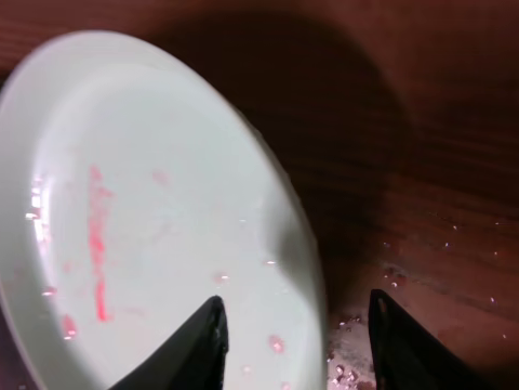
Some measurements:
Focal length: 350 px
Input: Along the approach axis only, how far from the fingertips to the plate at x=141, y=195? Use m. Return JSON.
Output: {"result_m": 0.074}
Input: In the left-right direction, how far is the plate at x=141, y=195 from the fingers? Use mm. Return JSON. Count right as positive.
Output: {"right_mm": -68}
